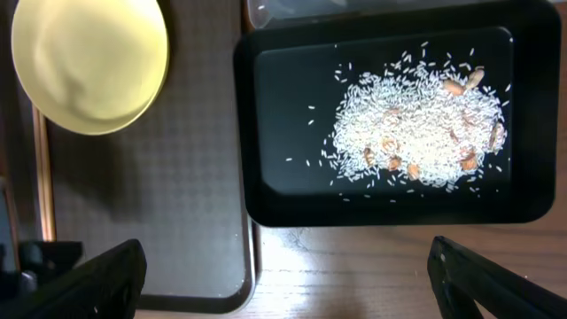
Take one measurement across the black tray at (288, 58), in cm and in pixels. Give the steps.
Actual span ≈ 28.2 cm
Edges: (239, 118), (556, 110)
Span in pixels = √((556 − 239)² + (118 − 110)²) = 317 px
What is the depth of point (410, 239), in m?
0.302
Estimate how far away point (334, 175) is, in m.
0.303
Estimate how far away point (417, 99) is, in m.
0.281
